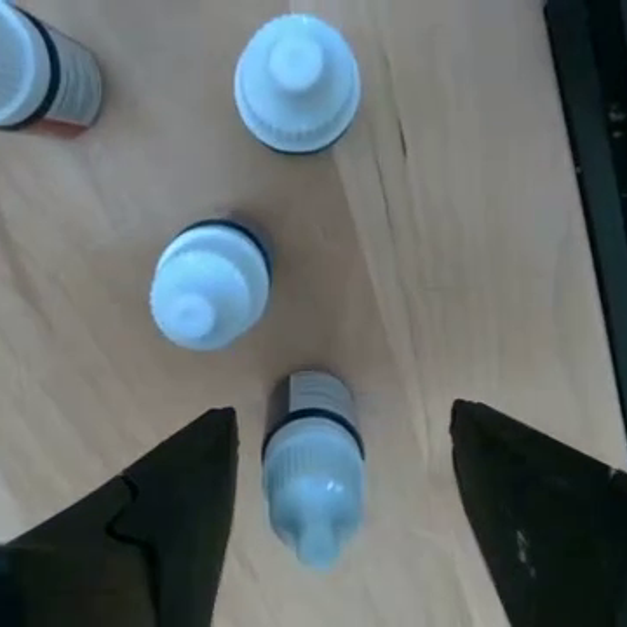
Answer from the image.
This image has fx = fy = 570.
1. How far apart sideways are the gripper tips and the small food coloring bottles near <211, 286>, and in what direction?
About 2.0 cm left, I think.
